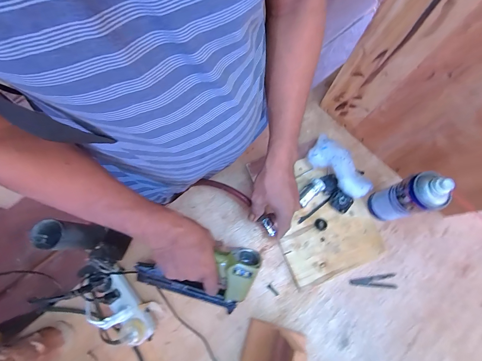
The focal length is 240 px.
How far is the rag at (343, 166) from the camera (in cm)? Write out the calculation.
Edges: (314, 144), (369, 191)
Real size parallel to the image plane ≈ 15.6 cm
Apparent size = sqrt((369 - 314)^2 + (191 - 144)^2) = 72 px
Distance = focal length * real size / apparent size = 240 * 15.6 / 72 = 52.0 cm
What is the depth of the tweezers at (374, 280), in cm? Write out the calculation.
Edges: (349, 284), (394, 284)
Real size parallel to the image plane ≈ 9.0 cm
Apparent size = 394 - 349 = 45 px
Distance = focal length * real size / apparent size = 240 * 9.0 / 45 = 48.0 cm
